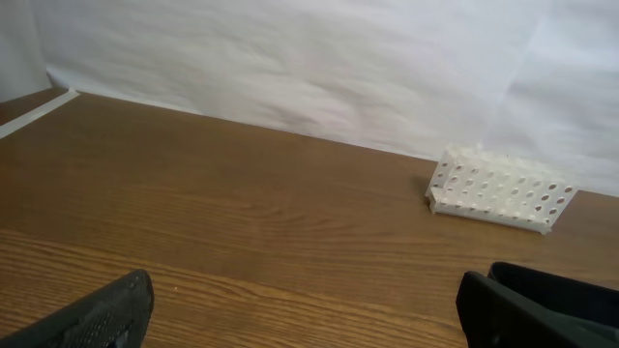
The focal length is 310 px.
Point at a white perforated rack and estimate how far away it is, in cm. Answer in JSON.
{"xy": [493, 188], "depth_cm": 45.2}
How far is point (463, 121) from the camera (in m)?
0.593
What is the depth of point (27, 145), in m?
0.458
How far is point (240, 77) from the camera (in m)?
0.591
